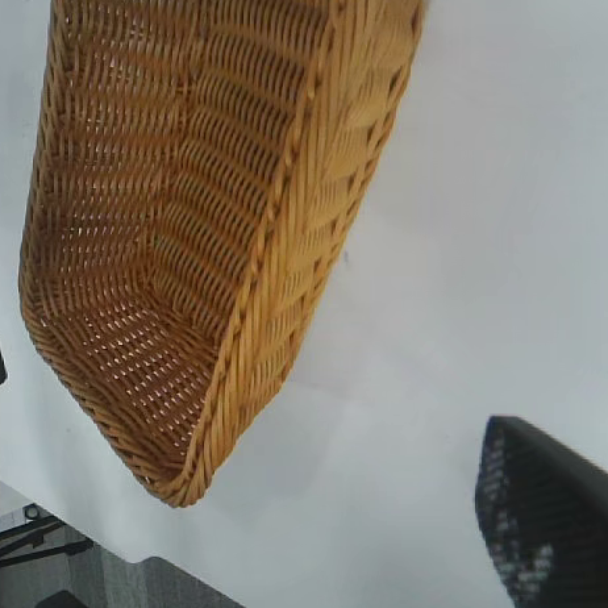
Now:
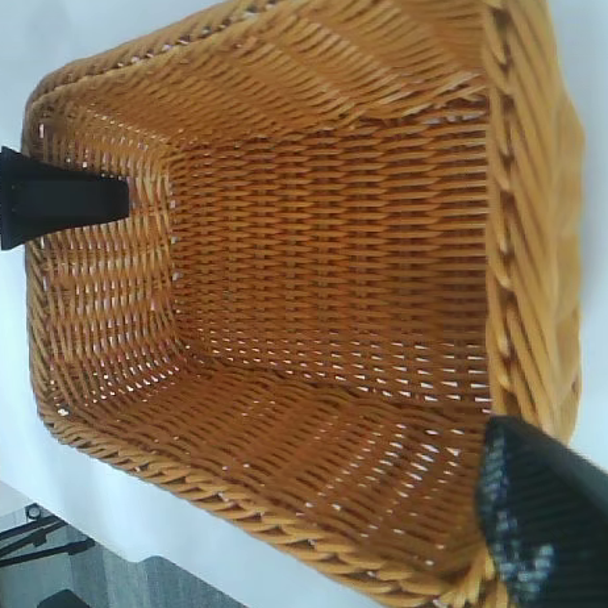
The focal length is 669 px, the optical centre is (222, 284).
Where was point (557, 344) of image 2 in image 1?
moved
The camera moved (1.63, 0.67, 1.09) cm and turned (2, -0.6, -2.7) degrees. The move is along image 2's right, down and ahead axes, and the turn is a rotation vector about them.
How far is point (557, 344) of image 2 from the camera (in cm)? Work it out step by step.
In image 1: it moved, so can't triangulate
Depth ≈ 15.8 cm
